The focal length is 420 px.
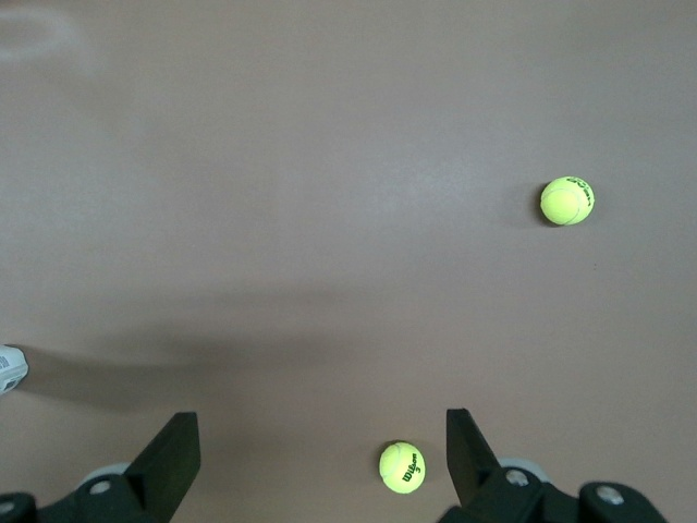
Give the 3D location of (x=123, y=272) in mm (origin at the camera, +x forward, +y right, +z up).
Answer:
(647, -351, -15)

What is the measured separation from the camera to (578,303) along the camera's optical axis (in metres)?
0.63

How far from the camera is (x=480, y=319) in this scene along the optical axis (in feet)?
2.09

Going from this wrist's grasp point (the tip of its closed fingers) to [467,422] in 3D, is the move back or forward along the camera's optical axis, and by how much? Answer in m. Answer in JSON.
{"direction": "back", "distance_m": 0.021}

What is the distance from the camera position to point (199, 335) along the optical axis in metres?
0.65

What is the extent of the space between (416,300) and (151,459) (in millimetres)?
538

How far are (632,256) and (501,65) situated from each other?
1.115 feet

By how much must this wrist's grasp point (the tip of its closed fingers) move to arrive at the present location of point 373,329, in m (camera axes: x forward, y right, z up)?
(0.480, 0.044, -0.041)

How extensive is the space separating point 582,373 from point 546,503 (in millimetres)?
631

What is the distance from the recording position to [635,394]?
63.8 cm

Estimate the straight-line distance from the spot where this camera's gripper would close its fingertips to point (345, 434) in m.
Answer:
0.54

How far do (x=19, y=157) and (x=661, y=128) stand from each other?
953 millimetres

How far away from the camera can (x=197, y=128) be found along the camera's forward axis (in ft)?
2.04

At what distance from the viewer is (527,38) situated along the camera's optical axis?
596mm

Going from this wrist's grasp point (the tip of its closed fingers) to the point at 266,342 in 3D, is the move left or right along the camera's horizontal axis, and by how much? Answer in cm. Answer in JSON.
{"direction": "left", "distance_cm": 12.0}

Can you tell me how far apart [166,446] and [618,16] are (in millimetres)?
751

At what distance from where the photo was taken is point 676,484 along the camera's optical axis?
648 millimetres

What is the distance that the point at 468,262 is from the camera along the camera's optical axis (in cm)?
62.9

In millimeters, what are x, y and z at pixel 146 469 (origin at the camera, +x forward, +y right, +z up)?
(117, -57, -58)

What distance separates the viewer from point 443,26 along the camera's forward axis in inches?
23.54

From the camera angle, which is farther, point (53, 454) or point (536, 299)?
point (53, 454)

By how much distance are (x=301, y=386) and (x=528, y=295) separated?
0.37 m

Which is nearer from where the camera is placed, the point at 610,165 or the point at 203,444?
the point at 610,165

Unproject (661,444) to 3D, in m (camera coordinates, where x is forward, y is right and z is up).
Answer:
(0.644, 0.479, -0.279)
